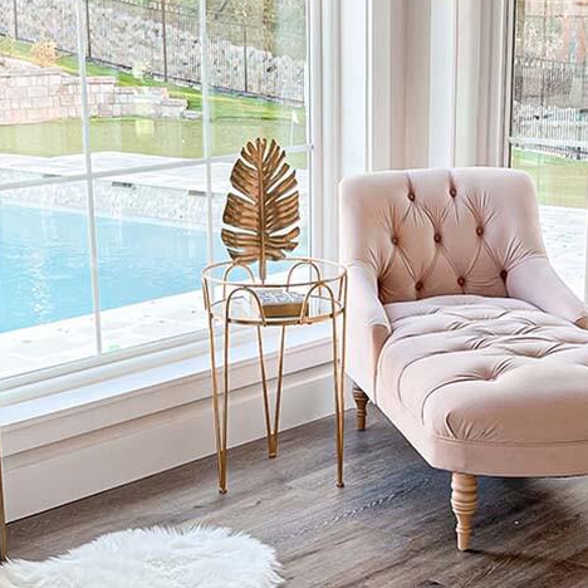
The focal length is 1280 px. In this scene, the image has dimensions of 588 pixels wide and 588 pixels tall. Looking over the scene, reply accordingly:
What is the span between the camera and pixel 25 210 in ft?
11.5

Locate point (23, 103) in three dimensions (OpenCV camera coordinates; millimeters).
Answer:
(-741, -521, 3468)

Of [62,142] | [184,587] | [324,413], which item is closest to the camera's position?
[184,587]

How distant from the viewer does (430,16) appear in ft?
14.3

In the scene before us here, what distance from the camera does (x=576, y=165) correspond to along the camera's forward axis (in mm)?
4277

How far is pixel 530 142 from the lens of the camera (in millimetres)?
4374

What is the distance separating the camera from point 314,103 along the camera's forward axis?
4326 mm

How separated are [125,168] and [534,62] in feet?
4.85

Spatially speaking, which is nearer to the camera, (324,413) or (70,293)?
(70,293)

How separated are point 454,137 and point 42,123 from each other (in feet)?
4.96

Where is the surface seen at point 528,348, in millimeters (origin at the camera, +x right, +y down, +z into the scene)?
(625, 144, 3462)

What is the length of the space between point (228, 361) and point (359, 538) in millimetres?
676

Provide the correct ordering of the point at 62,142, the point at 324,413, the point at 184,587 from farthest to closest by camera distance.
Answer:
the point at 324,413 → the point at 62,142 → the point at 184,587

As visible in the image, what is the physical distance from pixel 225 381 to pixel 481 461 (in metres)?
0.86

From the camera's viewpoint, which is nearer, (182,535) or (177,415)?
(182,535)

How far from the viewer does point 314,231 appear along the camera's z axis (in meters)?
4.40

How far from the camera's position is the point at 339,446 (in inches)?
146

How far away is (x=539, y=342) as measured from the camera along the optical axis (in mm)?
3516

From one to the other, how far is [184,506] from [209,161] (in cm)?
109

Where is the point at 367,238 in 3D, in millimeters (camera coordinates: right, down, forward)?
(223, -171, 3915)

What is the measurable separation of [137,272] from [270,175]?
50 centimetres

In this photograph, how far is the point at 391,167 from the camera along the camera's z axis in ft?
14.7

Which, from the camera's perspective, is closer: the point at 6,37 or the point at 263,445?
the point at 6,37
